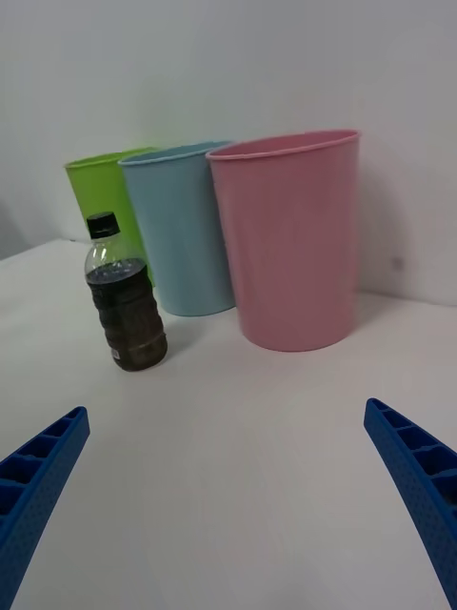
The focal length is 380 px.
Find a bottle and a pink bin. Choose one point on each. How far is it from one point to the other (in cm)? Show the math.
Bottle: at (119, 284), depth ≈ 39.7 cm
Pink bin: at (289, 223), depth ≈ 37.0 cm
Difference across the image ≈ 18.5 cm
Depth difference = 39.7 - 37.0 = 2.7 cm
Total distance = sqrt(difference across the image^2 + depth difference^2) = sqrt(18.5^2 + 2.7^2) = 18.7 cm
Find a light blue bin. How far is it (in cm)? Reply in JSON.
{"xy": [175, 204], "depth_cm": 47.1}
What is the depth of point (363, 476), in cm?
28.6
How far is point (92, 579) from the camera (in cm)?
25.0
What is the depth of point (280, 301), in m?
0.416
